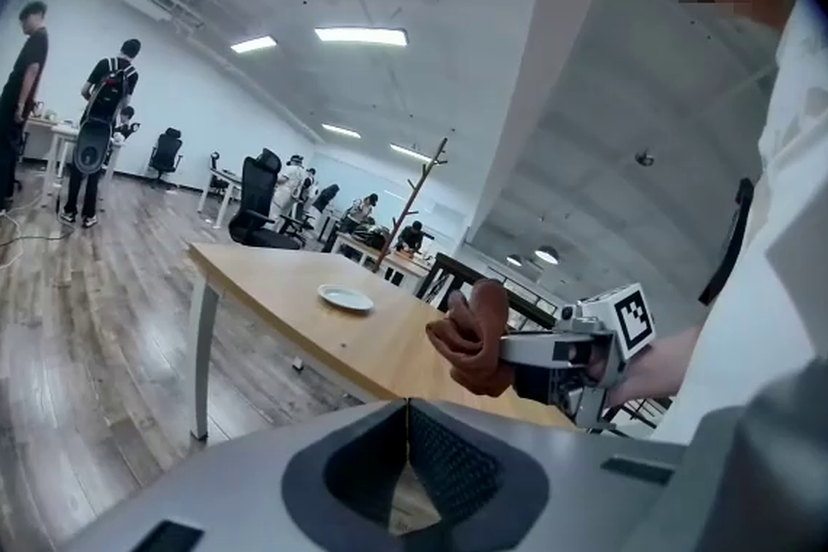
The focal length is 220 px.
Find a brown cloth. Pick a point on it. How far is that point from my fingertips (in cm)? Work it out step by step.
Where the fingertips would meet: pixel (419, 390), depth ≈ 11.0 cm
Brown cloth: pixel (471, 329), depth ≈ 18.4 cm
Forward = object depth - fingertip depth = 18.4 - 11.0 = 7.4 cm
Right of the fingertips ≈ 5.1 cm
Down from the fingertips ≈ -1.9 cm
Total distance = sqrt(forward^2 + right^2 + down^2) = sqrt(7.4^2 + 5.1^2 + (-1.9)^2) = 9.2 cm
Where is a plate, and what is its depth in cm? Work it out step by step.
Position in the image: (330, 292)
Edges: (318, 290), (372, 306)
Size in the image = sqrt((372 - 318)^2 + (306 - 290)^2) = 56 px
Real size ≈ 15.6 cm
Distance from the camera = focal length * real size / size in the image = 220 * 15.6 / 56 = 61.3 cm
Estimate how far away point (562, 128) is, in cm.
235.0
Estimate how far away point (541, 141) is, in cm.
282.7
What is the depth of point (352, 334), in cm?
43.9
